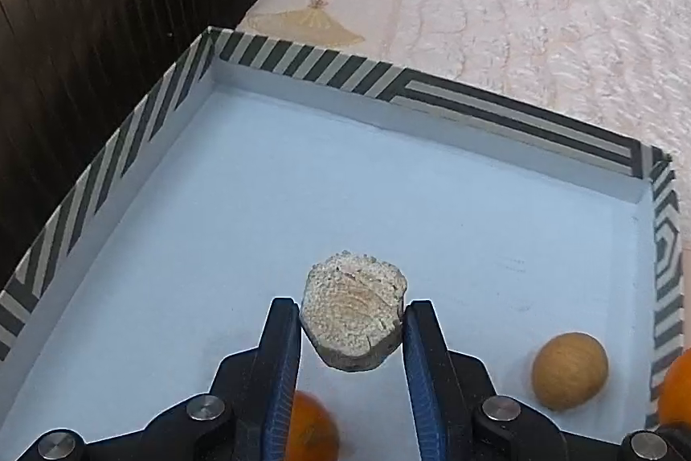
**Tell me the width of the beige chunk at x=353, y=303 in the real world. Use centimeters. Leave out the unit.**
2.3

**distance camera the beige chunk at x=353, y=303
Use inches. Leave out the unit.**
4.4

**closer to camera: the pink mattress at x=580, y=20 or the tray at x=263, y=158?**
tray

